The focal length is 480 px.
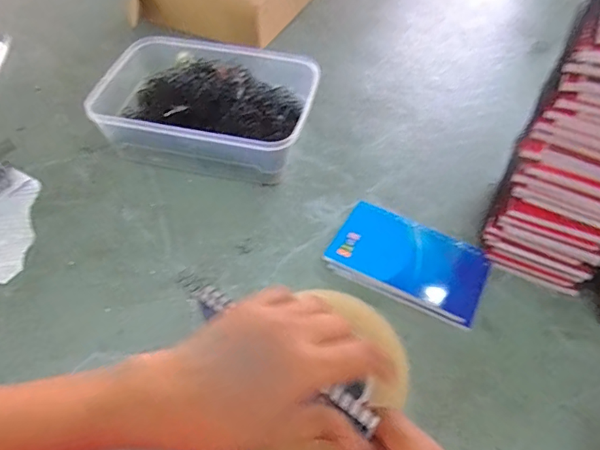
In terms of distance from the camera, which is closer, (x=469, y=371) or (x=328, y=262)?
(x=469, y=371)

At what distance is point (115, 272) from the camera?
467mm

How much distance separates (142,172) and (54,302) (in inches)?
6.73

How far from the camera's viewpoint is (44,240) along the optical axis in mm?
490

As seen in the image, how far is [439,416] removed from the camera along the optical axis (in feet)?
1.256

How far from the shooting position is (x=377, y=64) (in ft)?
2.265

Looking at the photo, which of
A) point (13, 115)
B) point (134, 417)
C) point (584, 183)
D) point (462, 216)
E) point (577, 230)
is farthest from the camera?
point (13, 115)

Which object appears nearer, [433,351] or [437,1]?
[433,351]

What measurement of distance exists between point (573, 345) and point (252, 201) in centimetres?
33.8

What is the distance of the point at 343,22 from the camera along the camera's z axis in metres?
0.768

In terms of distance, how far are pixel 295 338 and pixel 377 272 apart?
22.1cm

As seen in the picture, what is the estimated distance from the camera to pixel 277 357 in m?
0.231

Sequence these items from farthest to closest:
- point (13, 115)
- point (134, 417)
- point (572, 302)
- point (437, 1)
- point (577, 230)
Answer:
point (437, 1), point (13, 115), point (572, 302), point (577, 230), point (134, 417)

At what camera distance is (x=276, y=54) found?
584 mm

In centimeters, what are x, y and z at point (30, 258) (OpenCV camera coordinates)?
(-26.6, 3.3, 47.5)

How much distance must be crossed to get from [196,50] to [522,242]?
42.2 cm

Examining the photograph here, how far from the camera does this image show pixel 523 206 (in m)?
0.419

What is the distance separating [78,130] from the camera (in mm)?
590

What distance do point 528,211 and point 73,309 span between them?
0.417 meters

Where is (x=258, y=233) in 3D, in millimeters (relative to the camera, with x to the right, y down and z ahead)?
(-43, 9, 498)

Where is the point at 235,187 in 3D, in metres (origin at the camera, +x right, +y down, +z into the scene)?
(-0.073, -0.042, 0.541)

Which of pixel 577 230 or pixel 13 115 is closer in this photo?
pixel 577 230

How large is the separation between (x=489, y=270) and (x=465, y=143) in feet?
0.592
